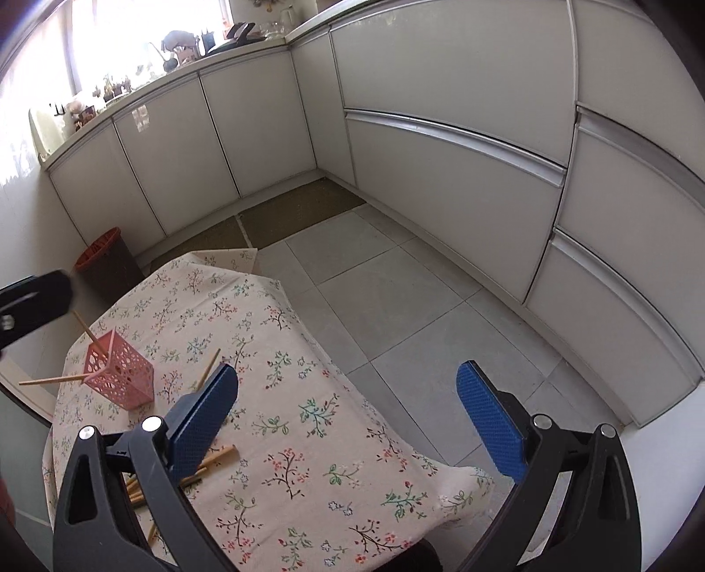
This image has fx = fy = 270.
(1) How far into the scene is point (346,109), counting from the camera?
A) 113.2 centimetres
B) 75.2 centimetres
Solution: B) 75.2 centimetres
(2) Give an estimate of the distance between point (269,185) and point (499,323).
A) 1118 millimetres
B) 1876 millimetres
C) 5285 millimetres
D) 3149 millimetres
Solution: A) 1118 millimetres
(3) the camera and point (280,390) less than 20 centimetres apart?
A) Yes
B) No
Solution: B) No
